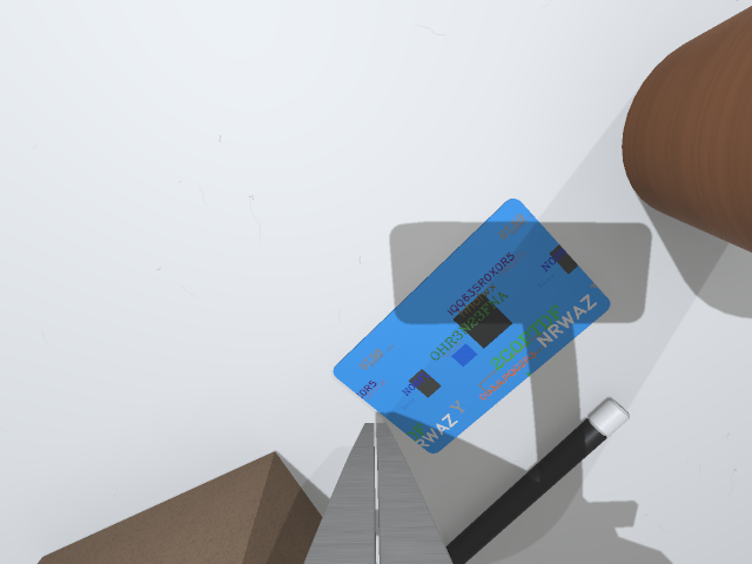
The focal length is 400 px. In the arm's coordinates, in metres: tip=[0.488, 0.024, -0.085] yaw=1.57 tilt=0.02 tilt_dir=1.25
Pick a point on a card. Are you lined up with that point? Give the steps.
Card: at (474, 329)
Going straight down, the gripper lands at: (374, 419)
Offset right in the image ≈ 0.035 m
Offset up in the image ≈ 0.036 m
Image right, in the arm's axes = (cos(yaw), sin(yaw)) = (cos(1.57), sin(1.57)) = (0.001, 1.000)
Image up, in the arm's axes = (-sin(yaw), cos(yaw)) = (-1.000, 0.001)
Move = offset right · image right + offset up · image up = 0.035 · (0.001, 1.000) + 0.036 · (-1.000, 0.001) = (-0.036, 0.035) m
Target = tip + move = (0.488, 0.024) + (-0.036, 0.035) = (0.452, 0.059) m
Distance to move = √((-0.036)² + 0.035²) = 0.050 m
Lined up (within 0.02 m)? 0.050 ≥ 0.02, so no
